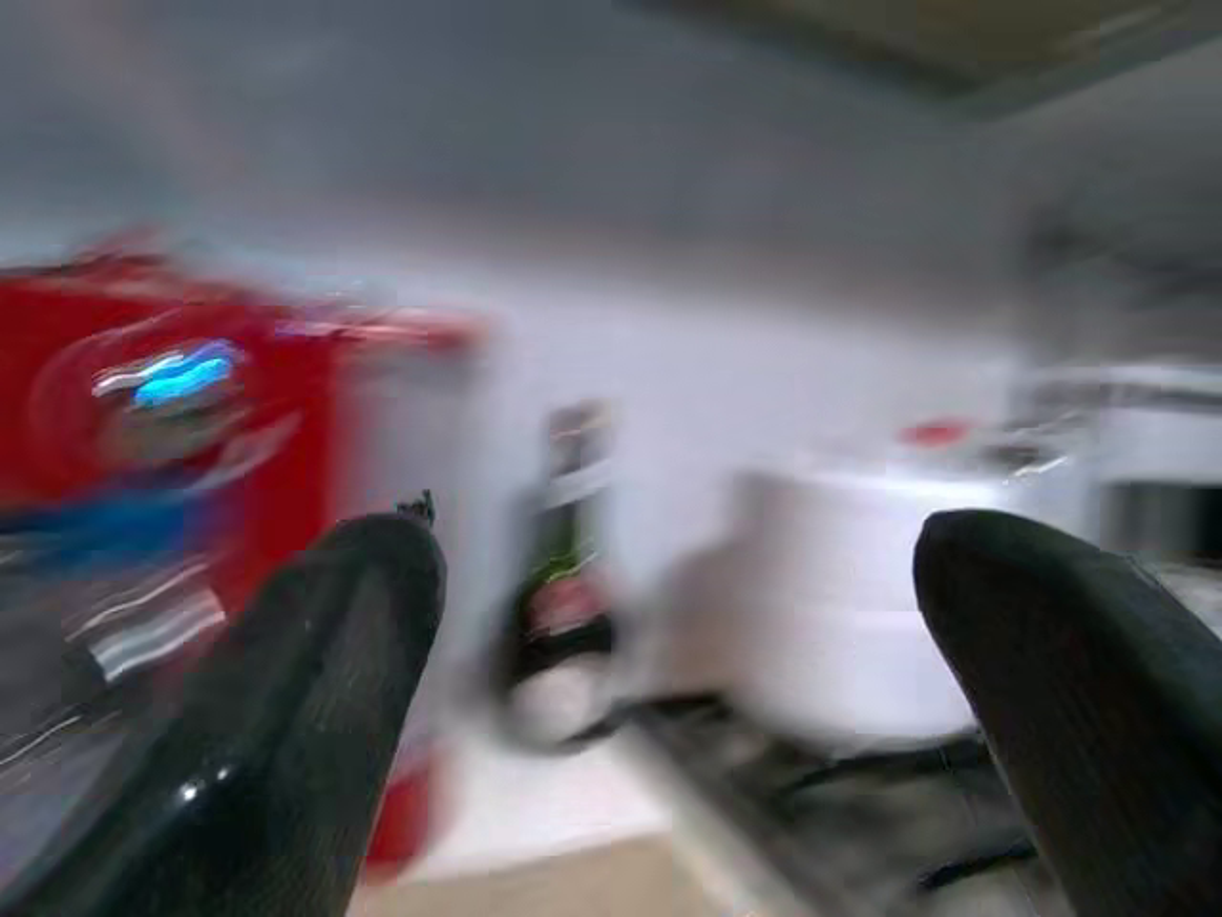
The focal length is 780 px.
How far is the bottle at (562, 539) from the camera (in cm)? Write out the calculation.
Physical size ≈ 23.7 cm
Opposite edges: (556, 751), (567, 408)
Apparent size = sqrt((567 - 556)^2 + (751 - 408)^2) = 343 px
Distance from the camera = focal length * physical size / apparent size = 780 * 23.7 / 343 = 53.9 cm
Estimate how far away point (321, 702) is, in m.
0.063
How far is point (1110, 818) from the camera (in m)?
0.066
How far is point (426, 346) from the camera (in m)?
0.362
